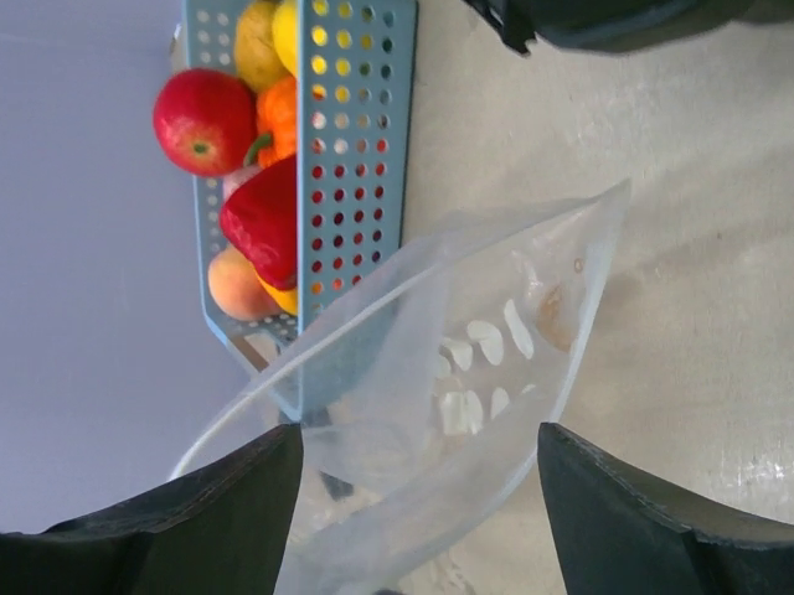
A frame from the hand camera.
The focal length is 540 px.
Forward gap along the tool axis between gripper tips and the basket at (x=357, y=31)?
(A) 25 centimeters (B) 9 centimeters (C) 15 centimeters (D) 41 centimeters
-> A
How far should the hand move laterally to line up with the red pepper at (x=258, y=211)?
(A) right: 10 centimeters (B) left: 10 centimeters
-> B
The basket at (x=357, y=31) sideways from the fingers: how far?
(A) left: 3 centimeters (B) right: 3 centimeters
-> A
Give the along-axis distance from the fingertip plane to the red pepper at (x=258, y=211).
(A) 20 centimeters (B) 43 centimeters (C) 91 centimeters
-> A
